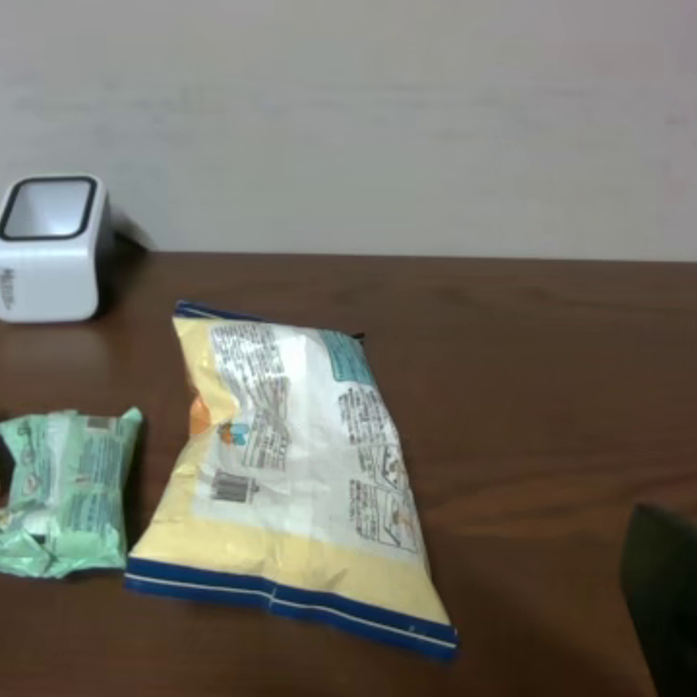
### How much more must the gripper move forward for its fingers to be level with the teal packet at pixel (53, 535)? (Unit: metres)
Along where the gripper points, the separation between its tips and the teal packet at pixel (53, 535) is 0.144 m.

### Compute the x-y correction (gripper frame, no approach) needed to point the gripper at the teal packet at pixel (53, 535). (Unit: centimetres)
In the tool frame, pointing the fingers straight at the teal packet at pixel (53, 535) calls for a shift of 10.4 cm left and 12.0 cm down.

